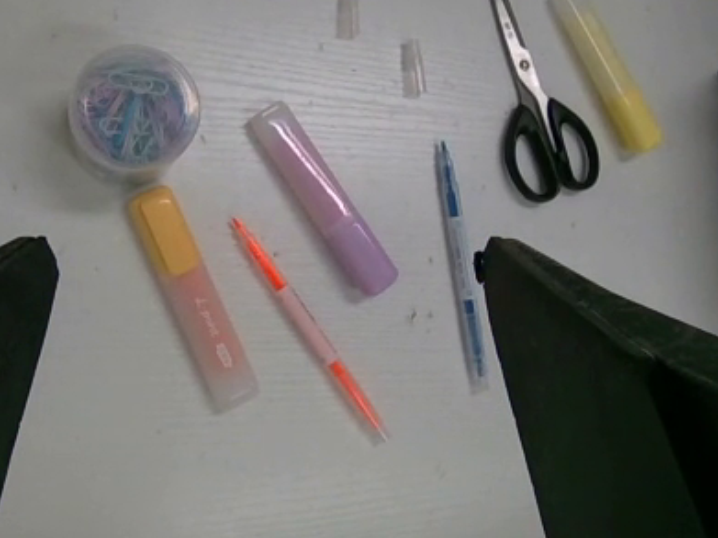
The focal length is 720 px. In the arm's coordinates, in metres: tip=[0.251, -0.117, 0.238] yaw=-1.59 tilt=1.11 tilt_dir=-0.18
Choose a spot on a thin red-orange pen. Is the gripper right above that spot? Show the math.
Thin red-orange pen: at (311, 327)
Going straight down, the gripper lands at: (147, 291)
Gap right in the image: about 0.085 m
Gap up in the image: about -0.018 m
Image right, in the arm's axes = (cos(yaw), sin(yaw)) = (cos(-1.59), sin(-1.59)) = (-0.019, -1.000)
Image up, in the arm's axes = (-sin(yaw), cos(yaw)) = (1.000, -0.019)
Move = gap right * image right + gap up * image up = 0.085 * (-0.019, -1.000) + (-0.018) * (1.000, -0.019) = (-0.020, -0.085) m
Target = tip + move = (0.251, -0.117) + (-0.020, -0.085) = (0.231, -0.202) m
Distance to move = sqrt((-0.020)^2 + (-0.085)^2) = 0.087 m
Lined up (within 0.02 m)? 0.087 >= 0.02, so no
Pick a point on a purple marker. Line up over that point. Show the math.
Purple marker: at (320, 199)
Going straight down, the gripper lands at: (147, 291)
Gap right in the image: about 0.088 m
Gap up in the image: about 0.050 m
Image right, in the arm's axes = (cos(yaw), sin(yaw)) = (cos(-1.59), sin(-1.59)) = (-0.019, -1.000)
Image up, in the arm's axes = (-sin(yaw), cos(yaw)) = (1.000, -0.019)
Move = gap right * image right + gap up * image up = 0.088 * (-0.019, -1.000) + 0.050 * (1.000, -0.019) = (0.048, -0.089) m
Target = tip + move = (0.251, -0.117) + (0.048, -0.089) = (0.299, -0.206) m
Distance to move = sqrt(0.048^2 + (-0.089)^2) = 0.101 m
Lined up before moving (within 0.02 m)? 0.101 >= 0.02, so no
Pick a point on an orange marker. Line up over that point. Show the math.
Orange marker: at (190, 296)
Going straight down, the gripper lands at: (147, 291)
Gap right in the image: about 0.019 m
Gap up in the image: about -0.003 m
Image right, in the arm's axes = (cos(yaw), sin(yaw)) = (cos(-1.59), sin(-1.59)) = (-0.019, -1.000)
Image up, in the arm's axes = (-sin(yaw), cos(yaw)) = (1.000, -0.019)
Move = gap right * image right + gap up * image up = 0.019 * (-0.019, -1.000) + (-0.003) * (1.000, -0.019) = (-0.003, -0.019) m
Target = tip + move = (0.251, -0.117) + (-0.003, -0.019) = (0.248, -0.136) m
Distance to move = sqrt((-0.003)^2 + (-0.019)^2) = 0.019 m
Lined up before moving (within 0.02 m)? 0.019 < 0.02, so yes
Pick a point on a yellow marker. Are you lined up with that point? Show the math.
Yellow marker: at (603, 68)
Going straight down, the gripper lands at: (147, 291)
Gap right in the image: about 0.281 m
Gap up in the image: about 0.142 m
Image right, in the arm's axes = (cos(yaw), sin(yaw)) = (cos(-1.59), sin(-1.59)) = (-0.019, -1.000)
Image up, in the arm's axes = (-sin(yaw), cos(yaw)) = (1.000, -0.019)
Move = gap right * image right + gap up * image up = 0.281 * (-0.019, -1.000) + 0.142 * (1.000, -0.019) = (0.137, -0.284) m
Target = tip + move = (0.251, -0.117) + (0.137, -0.284) = (0.388, -0.401) m
Distance to move = sqrt(0.137^2 + (-0.284)^2) = 0.315 m
Lined up (within 0.02 m)? 0.315 >= 0.02, so no
